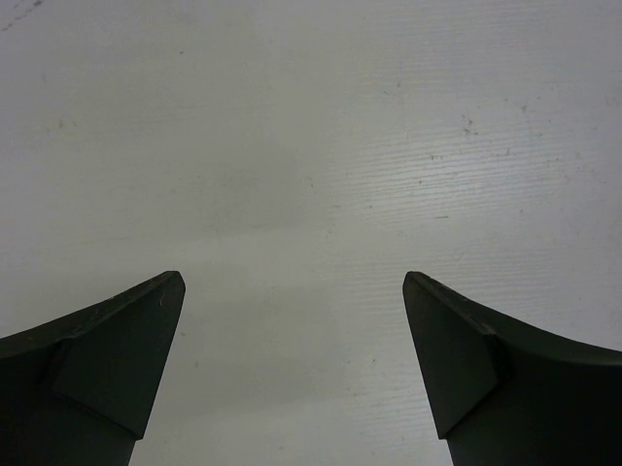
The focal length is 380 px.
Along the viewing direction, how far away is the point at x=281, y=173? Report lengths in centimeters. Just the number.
27.4

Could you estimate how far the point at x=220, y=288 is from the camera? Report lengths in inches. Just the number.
10.9

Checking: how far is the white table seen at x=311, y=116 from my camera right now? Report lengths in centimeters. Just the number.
27.3

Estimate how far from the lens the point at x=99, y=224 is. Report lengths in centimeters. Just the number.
27.6

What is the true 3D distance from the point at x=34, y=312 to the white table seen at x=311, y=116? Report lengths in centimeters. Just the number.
25.0

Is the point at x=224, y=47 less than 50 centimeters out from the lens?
yes

